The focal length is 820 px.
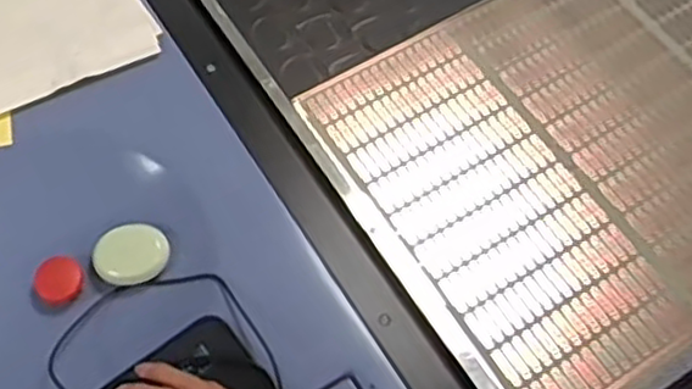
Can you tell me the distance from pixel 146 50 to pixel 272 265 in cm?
23.6

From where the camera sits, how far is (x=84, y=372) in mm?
637

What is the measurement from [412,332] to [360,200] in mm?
117

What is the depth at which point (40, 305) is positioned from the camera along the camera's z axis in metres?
0.66

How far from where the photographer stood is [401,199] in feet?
2.33

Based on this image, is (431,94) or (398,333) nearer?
(398,333)

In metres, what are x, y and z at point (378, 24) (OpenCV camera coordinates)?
(0.030, -0.162, 0.778)

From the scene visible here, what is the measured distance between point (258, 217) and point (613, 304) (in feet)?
0.96

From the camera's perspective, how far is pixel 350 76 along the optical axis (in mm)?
760

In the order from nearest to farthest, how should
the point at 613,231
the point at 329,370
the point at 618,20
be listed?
the point at 329,370 < the point at 613,231 < the point at 618,20

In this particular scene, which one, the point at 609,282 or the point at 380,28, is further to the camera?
the point at 380,28

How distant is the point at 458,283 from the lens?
0.68 m

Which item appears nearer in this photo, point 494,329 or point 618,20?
point 494,329

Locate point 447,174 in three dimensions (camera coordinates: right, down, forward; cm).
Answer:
(8.6, -1.8, 72.7)

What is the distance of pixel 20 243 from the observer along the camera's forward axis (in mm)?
672

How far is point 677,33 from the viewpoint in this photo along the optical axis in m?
0.81

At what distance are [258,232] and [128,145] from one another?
5.59 inches

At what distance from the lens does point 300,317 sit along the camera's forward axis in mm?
659

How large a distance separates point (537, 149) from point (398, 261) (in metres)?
0.17

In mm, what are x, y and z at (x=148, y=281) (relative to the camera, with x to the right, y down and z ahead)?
(-165, 72, 675)

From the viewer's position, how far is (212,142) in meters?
0.72

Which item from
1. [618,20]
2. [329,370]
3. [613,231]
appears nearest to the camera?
[329,370]

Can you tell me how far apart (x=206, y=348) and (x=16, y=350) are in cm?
15.3
